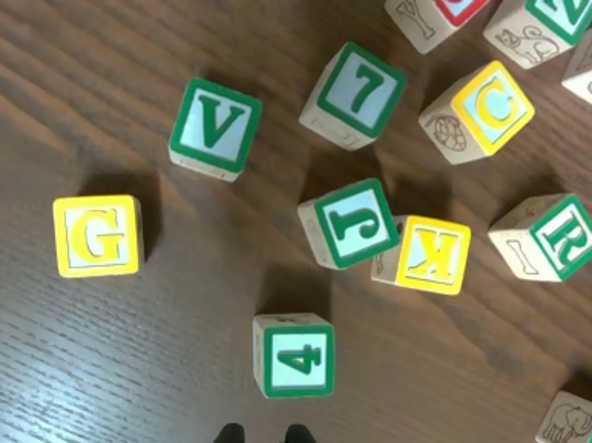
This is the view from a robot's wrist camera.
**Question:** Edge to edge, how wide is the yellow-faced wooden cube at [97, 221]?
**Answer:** 0.03 m

